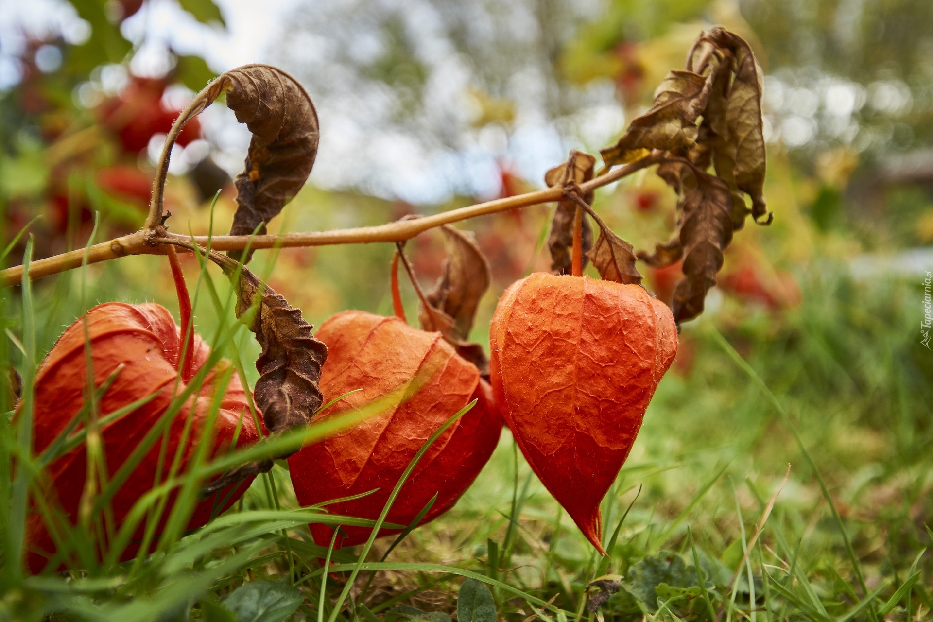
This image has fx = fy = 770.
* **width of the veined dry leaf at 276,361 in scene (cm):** 1.3
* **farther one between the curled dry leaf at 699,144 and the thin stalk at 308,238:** curled dry leaf
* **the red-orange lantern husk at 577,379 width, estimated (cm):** 3.3
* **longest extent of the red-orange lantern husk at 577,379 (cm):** 5.1
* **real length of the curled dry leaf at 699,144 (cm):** 6.8
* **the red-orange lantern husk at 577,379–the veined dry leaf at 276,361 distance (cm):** 5.8
